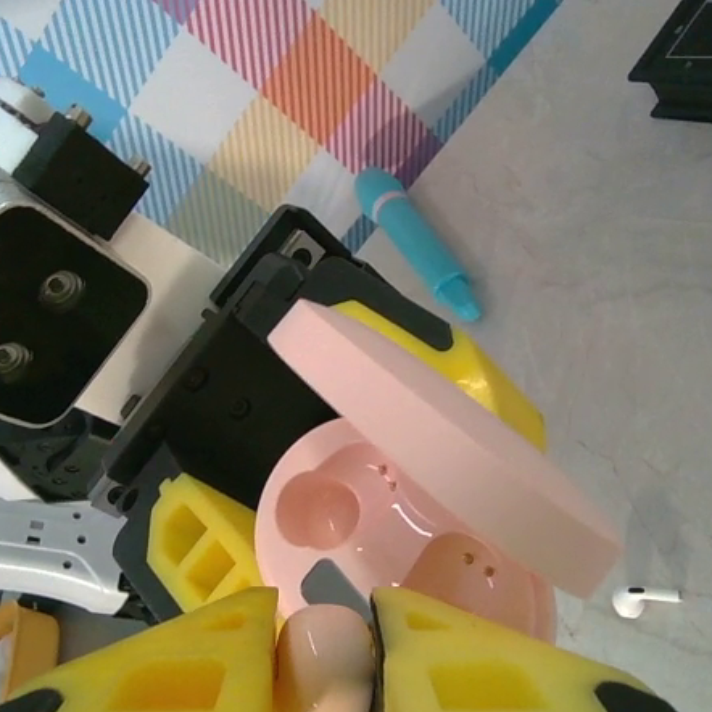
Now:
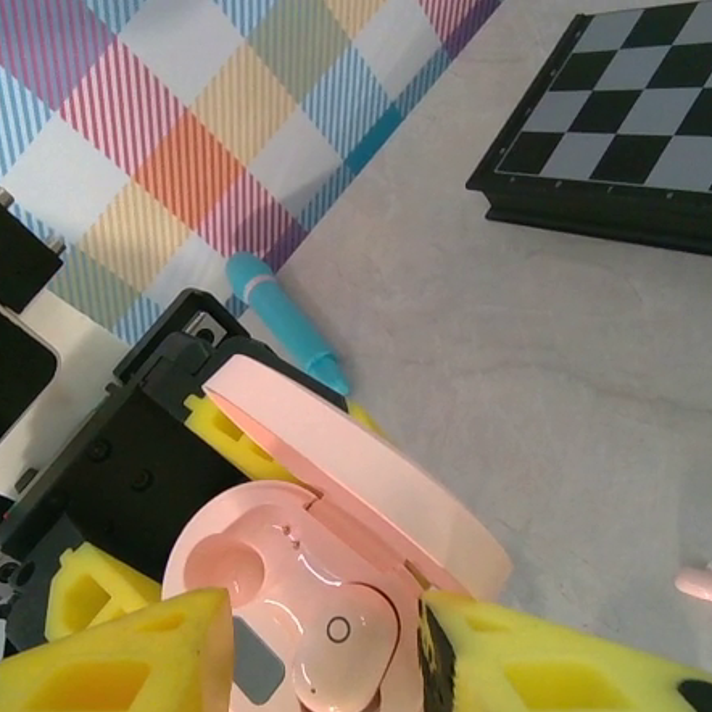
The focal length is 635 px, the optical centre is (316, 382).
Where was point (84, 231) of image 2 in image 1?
[213, 150]
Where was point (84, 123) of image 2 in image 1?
[211, 35]
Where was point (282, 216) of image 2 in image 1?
[416, 127]
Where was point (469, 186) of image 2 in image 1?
[633, 77]
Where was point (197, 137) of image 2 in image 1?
[326, 43]
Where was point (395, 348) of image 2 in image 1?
[534, 269]
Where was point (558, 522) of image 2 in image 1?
out of view
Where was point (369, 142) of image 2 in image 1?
[517, 37]
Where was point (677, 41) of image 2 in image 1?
out of view
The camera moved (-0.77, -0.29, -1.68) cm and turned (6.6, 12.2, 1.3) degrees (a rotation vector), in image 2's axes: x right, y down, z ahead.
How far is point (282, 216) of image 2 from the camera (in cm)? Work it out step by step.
In image 1: (416, 127)
Lens distortion: small
Corrected for the turn = (416, 127) rotated by (-6.6, -12.2, -1.3) degrees = (274, 210)
Parallax in x = 274 - 282 = -8 px, too small to triangulate
Depth ≈ 72.8 cm
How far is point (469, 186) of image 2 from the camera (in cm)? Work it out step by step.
In image 1: (633, 77)
Lens distortion: small
Corrected for the turn = (633, 77) rotated by (-6.6, -12.2, -1.3) degrees = (463, 177)
Parallax in y = 177 - 186 = -9 px, too small to triangulate
Depth ≈ 50.4 cm
